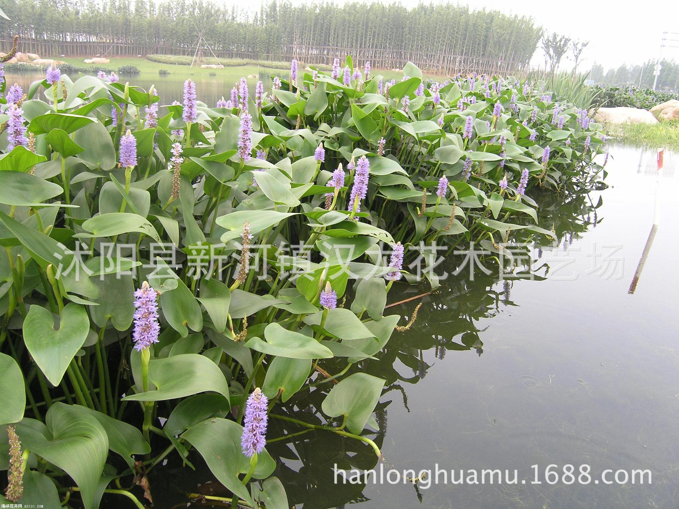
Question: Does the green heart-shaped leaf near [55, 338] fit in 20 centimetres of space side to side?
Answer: yep

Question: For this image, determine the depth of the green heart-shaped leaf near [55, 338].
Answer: 110.4 centimetres

